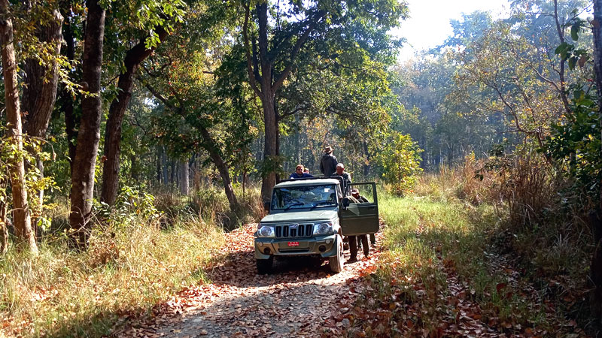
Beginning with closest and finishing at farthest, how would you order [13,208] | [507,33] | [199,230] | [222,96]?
[13,208] < [199,230] < [507,33] < [222,96]

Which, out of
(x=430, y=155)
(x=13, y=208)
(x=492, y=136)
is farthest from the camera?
(x=430, y=155)

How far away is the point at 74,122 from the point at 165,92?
6082mm

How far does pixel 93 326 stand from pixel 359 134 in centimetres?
1576

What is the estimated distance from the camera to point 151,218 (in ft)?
30.6

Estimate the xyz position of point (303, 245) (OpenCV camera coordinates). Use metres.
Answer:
(0.05, 1.39, 7.34)

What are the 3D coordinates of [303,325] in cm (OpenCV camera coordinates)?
(3, 203, 529)

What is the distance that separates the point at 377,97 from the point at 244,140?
267 inches

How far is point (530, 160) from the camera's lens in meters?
8.55

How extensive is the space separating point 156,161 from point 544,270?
1403 inches

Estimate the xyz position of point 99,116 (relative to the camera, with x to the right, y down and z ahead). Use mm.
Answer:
(-4172, -1084, 8461)

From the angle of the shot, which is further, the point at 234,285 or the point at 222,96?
the point at 222,96

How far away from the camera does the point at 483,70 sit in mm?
14938

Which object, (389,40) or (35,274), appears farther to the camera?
(389,40)

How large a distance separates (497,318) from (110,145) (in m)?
8.91

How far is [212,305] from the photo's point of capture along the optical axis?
619 cm

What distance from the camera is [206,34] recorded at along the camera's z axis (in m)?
14.4

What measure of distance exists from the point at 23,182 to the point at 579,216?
31.4ft

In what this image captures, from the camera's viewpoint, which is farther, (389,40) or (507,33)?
(389,40)

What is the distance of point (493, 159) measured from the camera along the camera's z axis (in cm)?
1079

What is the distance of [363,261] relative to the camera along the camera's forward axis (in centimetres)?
845

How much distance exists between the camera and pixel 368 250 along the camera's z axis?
29.0 ft

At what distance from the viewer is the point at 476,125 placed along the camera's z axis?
134 feet
